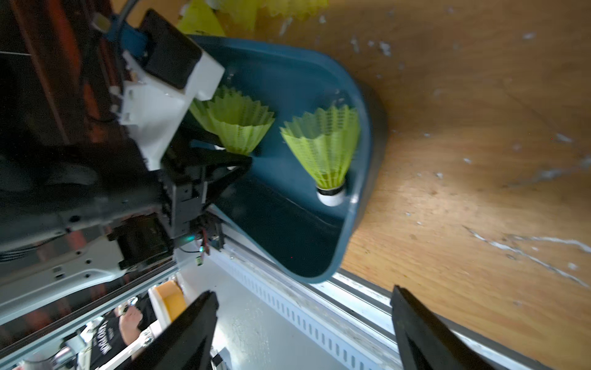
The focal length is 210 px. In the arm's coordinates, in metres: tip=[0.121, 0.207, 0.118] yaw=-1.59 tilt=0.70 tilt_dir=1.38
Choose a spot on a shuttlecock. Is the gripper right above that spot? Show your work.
Shuttlecock: pixel (321, 136)
Going straight down, the gripper lands at: (349, 246)
Gap right in the image: about -0.031 m
Gap up in the image: about 0.060 m
Image right, in the arm's axes = (cos(yaw), sin(yaw)) = (cos(-1.59), sin(-1.59)) = (-0.019, -1.000)
Image up, in the arm's axes = (-sin(yaw), cos(yaw)) = (1.000, -0.019)
Move = gap right * image right + gap up * image up = -0.031 * (-0.019, -1.000) + 0.060 * (1.000, -0.019) = (0.061, 0.030) m
Goal = tip + move = (0.121, 0.207) + (0.061, 0.030) = (0.182, 0.237) m
Distance to move = sqrt(0.061^2 + 0.030^2) = 0.068 m
Lined up (within 0.02 m)? 0.068 >= 0.02, so no
